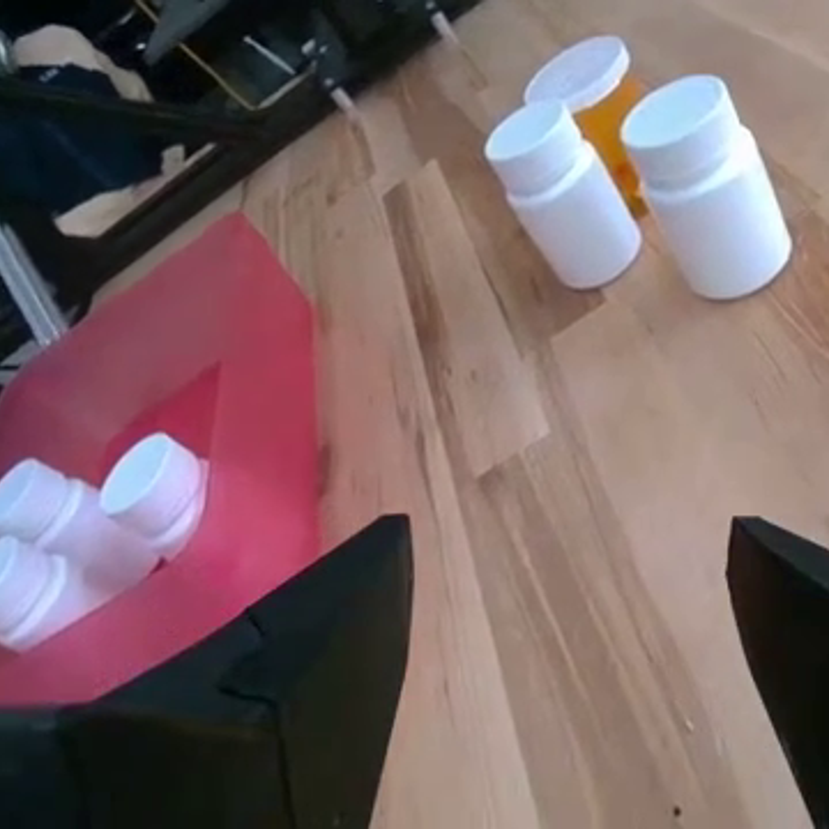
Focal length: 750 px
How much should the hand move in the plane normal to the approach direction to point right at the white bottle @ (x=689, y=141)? Right: 4.4 cm; up: 5.4 cm.
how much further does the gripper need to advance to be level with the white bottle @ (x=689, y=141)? 14.9 cm.
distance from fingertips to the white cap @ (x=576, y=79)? 24.7 cm.
